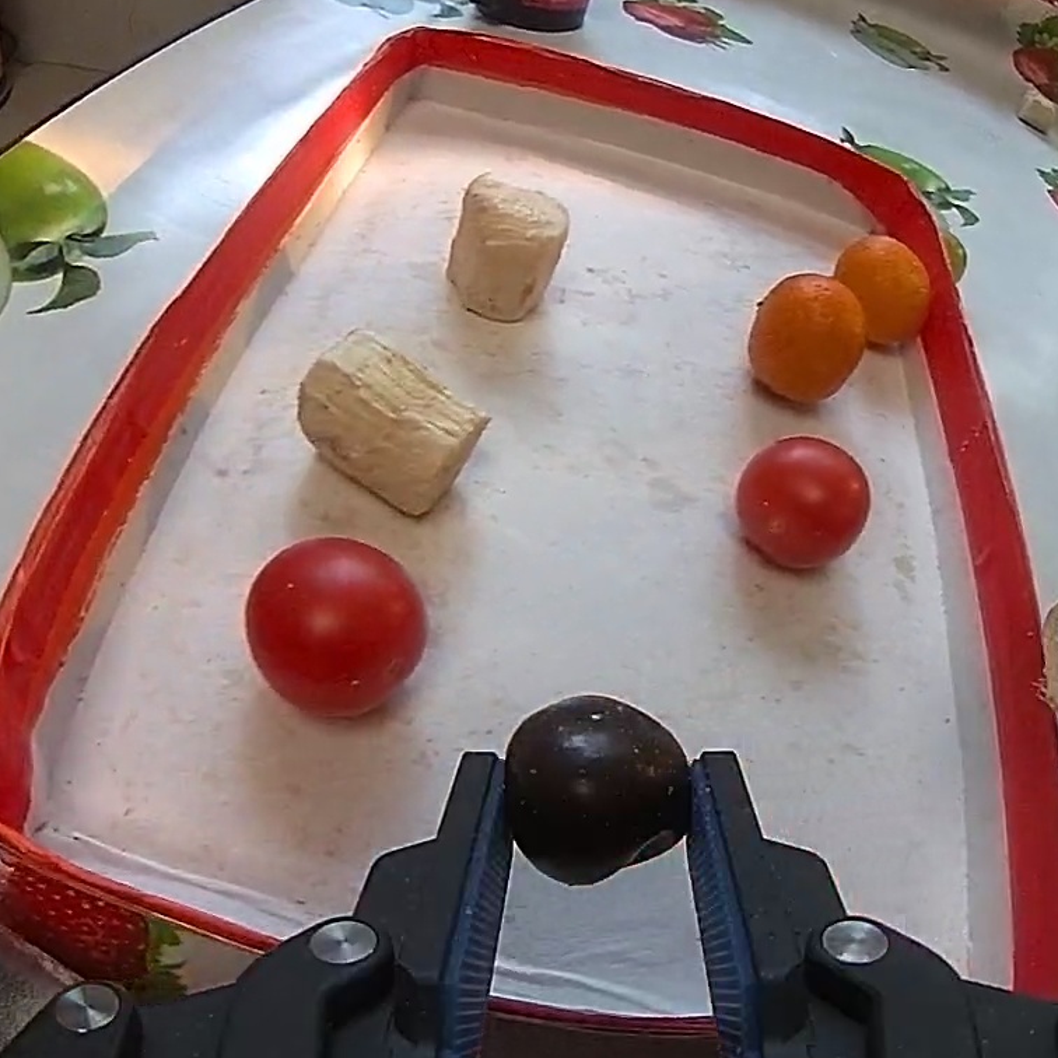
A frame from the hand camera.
**In which direction, leftward or rightward from the camera, would a sideways sweep of the dark plum-like fruit near (595,771) bring it into contact with the red tomato near (339,626)?**
leftward

**Put a dot at the midpoint of the red tomato near (339,626) and the dark plum-like fruit near (595,771): is the dark plum-like fruit near (595,771) to the dot's left or right?**
right

**If you ran a tape measure from the lens to each object, which of the green fruit near (35,196) or the dark plum-like fruit near (595,771) would give the smaller reading?**
the dark plum-like fruit

**Does a band rising from the image's bottom edge touch the green fruit near (35,196) before it touches the dark plum-like fruit near (595,771)?**
no

